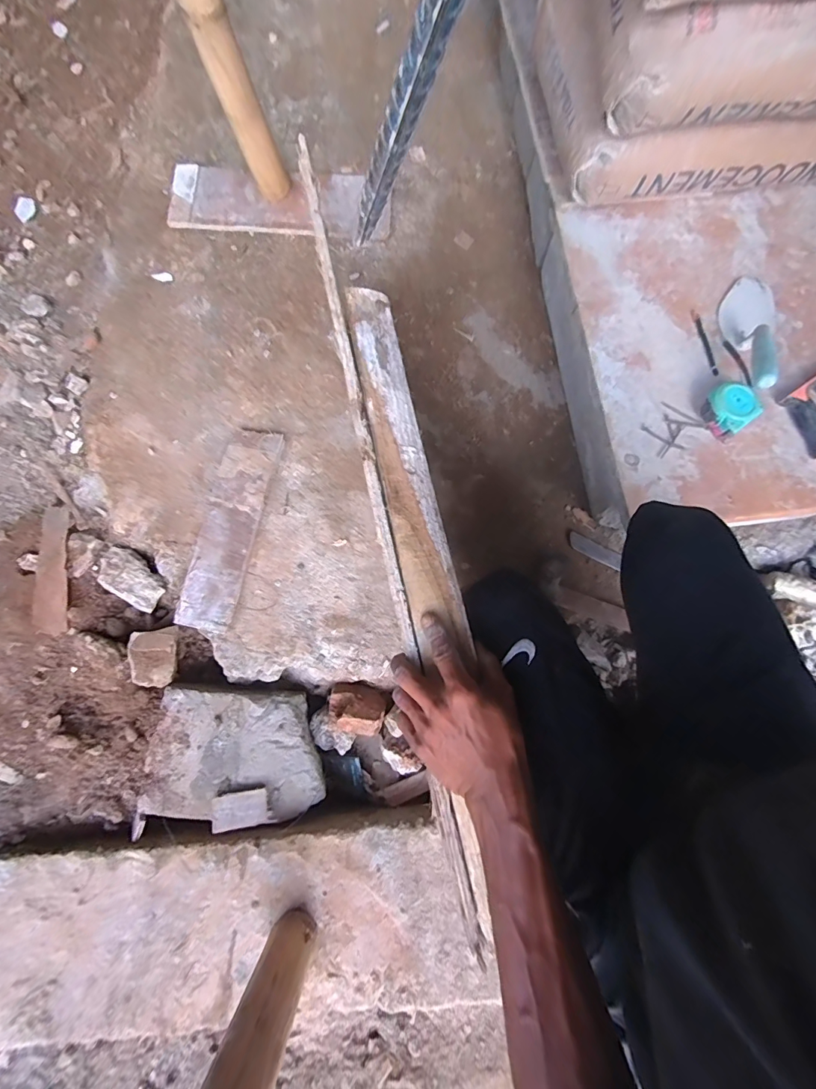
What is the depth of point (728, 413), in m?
0.661
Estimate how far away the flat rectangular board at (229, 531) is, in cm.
78.6
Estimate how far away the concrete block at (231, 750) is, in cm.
72.6
